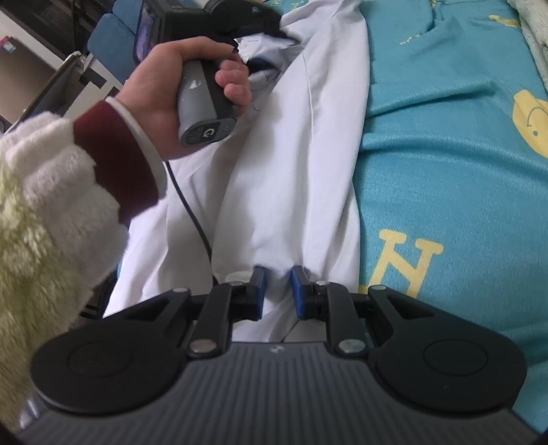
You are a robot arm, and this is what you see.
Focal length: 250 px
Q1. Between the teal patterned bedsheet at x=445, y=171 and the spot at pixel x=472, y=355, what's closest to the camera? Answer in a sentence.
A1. Comparing the teal patterned bedsheet at x=445, y=171 with the spot at pixel x=472, y=355, the nearer to the camera is the spot at pixel x=472, y=355.

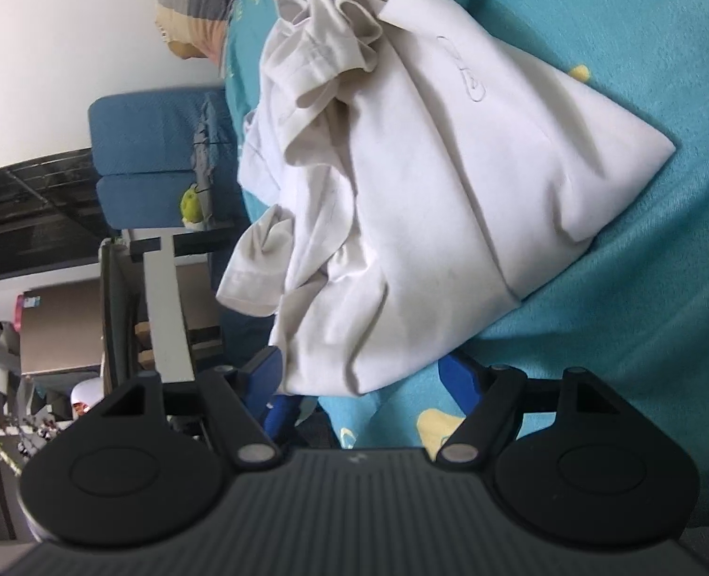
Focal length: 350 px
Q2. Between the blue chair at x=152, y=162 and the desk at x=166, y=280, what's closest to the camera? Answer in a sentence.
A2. Comparing the blue chair at x=152, y=162 with the desk at x=166, y=280, the nearer to the camera is the desk.

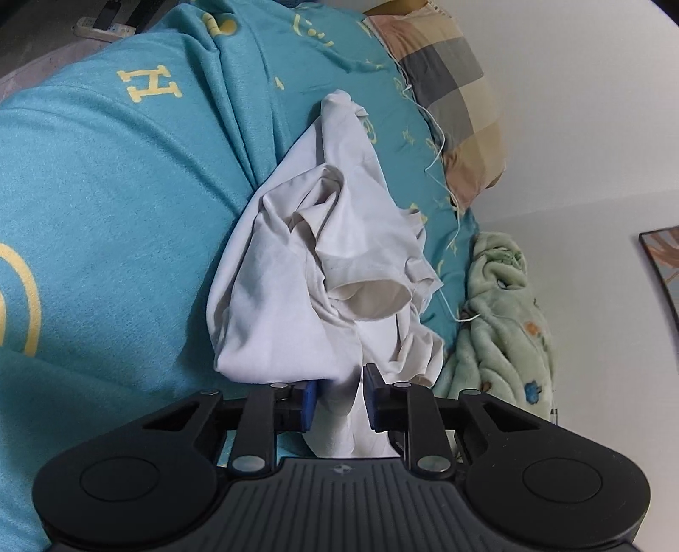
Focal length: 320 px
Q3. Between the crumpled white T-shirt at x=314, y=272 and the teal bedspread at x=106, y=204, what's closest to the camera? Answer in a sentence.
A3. Comparing the crumpled white T-shirt at x=314, y=272 with the teal bedspread at x=106, y=204, the nearer to the camera is the teal bedspread.

